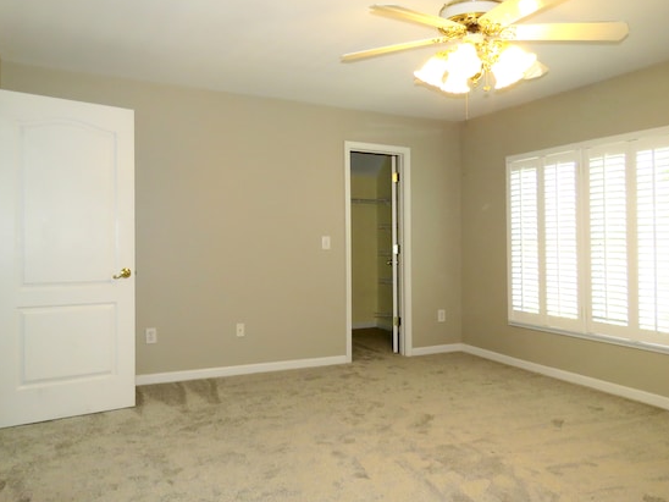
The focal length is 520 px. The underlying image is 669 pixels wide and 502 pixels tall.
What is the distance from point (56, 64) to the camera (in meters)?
3.72

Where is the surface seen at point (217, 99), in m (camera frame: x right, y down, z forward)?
(-0.97, -1.27, 4.34)

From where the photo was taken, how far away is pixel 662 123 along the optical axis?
3.50 metres

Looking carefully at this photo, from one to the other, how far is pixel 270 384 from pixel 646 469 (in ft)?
8.50

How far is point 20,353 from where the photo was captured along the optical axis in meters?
3.25

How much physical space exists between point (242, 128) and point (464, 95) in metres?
1.93

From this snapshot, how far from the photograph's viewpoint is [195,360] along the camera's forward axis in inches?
169

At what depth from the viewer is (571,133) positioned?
13.6 ft

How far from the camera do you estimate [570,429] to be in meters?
3.11

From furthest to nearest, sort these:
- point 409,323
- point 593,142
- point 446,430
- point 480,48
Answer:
point 409,323, point 593,142, point 446,430, point 480,48

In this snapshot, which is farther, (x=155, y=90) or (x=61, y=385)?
(x=155, y=90)

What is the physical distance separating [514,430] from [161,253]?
2888mm

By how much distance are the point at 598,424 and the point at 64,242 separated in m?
3.58

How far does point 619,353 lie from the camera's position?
12.5 ft

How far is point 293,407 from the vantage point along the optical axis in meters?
3.56

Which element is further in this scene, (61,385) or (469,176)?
(469,176)

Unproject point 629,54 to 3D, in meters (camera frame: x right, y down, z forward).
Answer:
(1.95, -1.30, 3.37)

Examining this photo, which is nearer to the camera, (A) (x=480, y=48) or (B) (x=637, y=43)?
(A) (x=480, y=48)

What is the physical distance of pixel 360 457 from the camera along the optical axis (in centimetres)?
272

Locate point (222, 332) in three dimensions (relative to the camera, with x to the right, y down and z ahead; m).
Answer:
(-0.94, 0.69, 4.38)

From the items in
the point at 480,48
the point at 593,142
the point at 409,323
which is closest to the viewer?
the point at 480,48

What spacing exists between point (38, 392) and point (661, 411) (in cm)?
406

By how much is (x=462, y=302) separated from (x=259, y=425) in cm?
292
